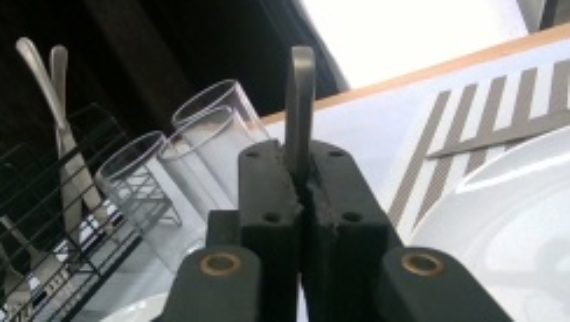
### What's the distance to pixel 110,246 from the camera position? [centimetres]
Pixel 110,246 sits about 45.7 centimetres away.

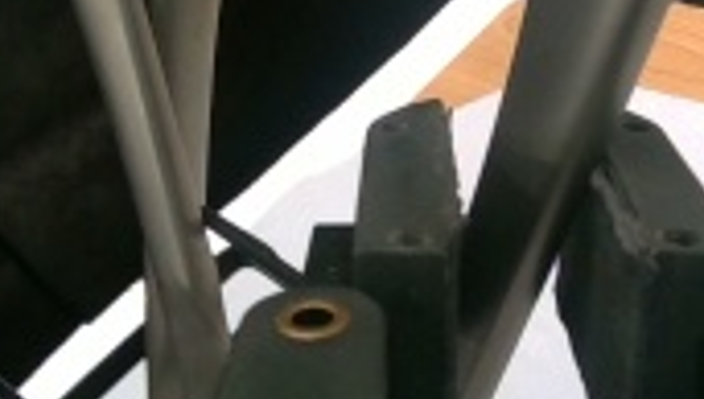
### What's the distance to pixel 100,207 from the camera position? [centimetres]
Pixel 100,207 sits about 113.3 centimetres away.

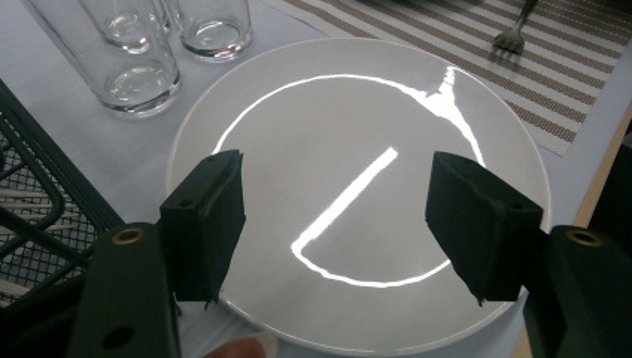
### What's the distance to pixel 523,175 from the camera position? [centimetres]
Pixel 523,175 sits about 17.9 centimetres away.

